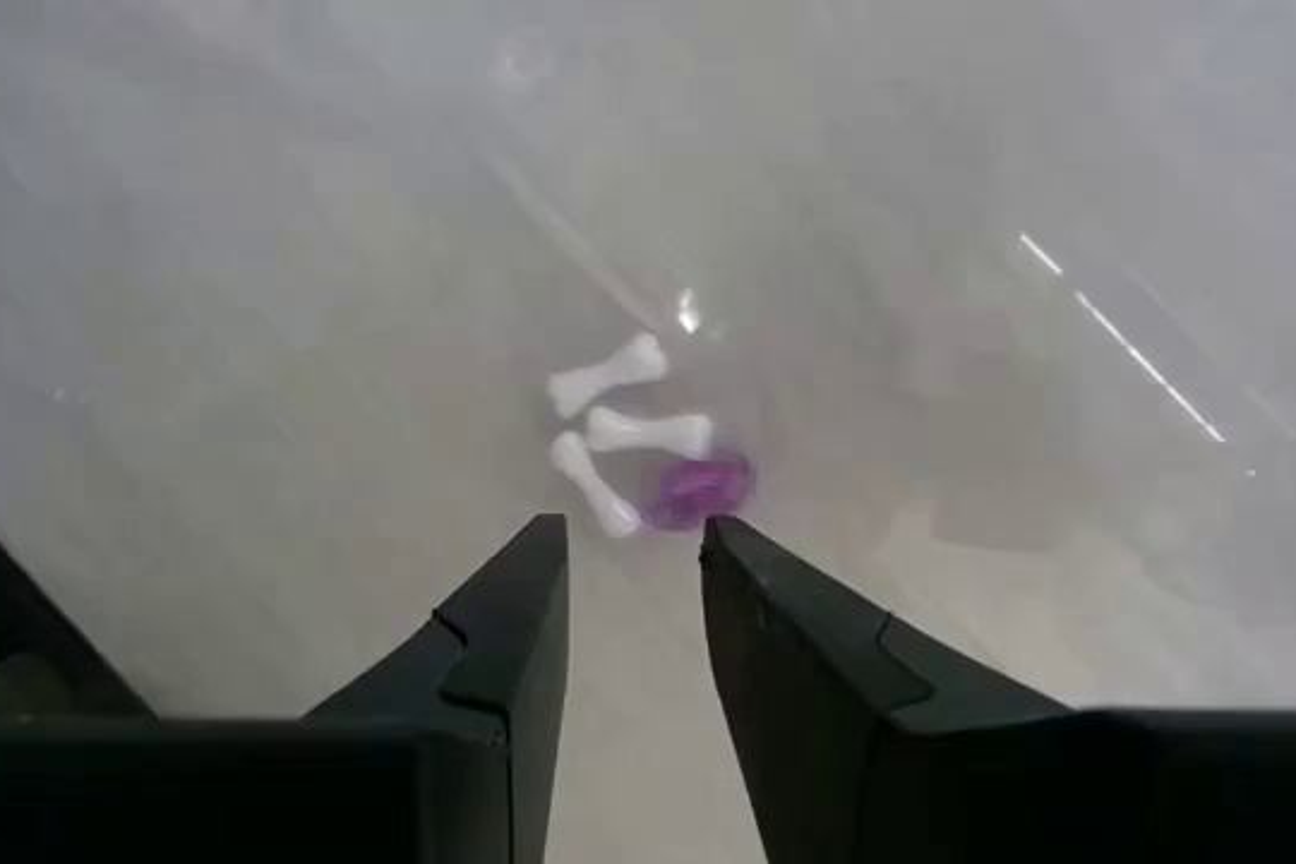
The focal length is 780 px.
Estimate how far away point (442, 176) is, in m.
0.162
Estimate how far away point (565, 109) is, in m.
0.154
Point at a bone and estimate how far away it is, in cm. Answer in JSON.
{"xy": [639, 363], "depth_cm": 15.9}
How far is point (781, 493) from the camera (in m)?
0.157
